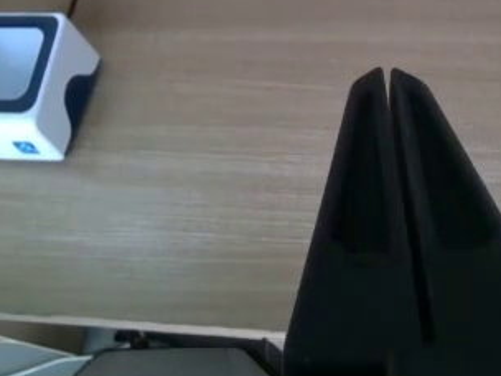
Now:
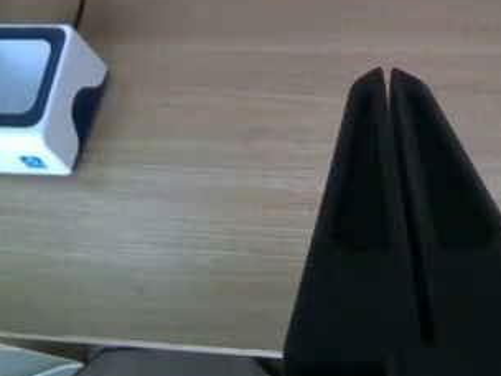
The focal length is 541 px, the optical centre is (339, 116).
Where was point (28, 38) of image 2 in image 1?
[22, 27]
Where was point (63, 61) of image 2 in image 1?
[56, 49]
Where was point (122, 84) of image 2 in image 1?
[115, 73]
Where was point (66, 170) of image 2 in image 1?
[59, 156]
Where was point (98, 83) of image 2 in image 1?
[90, 71]
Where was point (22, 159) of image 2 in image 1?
[15, 144]
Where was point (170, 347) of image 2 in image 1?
[160, 326]
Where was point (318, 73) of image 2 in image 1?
[308, 61]
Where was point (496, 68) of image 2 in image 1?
[482, 56]
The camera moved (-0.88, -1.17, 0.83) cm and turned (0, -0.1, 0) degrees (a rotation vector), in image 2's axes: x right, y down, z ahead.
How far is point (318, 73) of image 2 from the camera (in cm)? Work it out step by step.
In image 1: (308, 61)
Lens distortion: small
Without the rotation = (308, 61) rotated by (0, 0.1, 0) degrees = (309, 61)
Parallax in y = 61 − 73 = -12 px
Pixels from centre = 61 − 116 = -55 px
Depth = (focal length × move down − pixels from centre × move ahead) ÷ parallax = (541 × (-1.17) − (-55) × 0.83) ÷ (-12) = (-632.97 − (-45.65)) ÷ (-12) = -587.32 ÷ (-12) = 48.9 cm
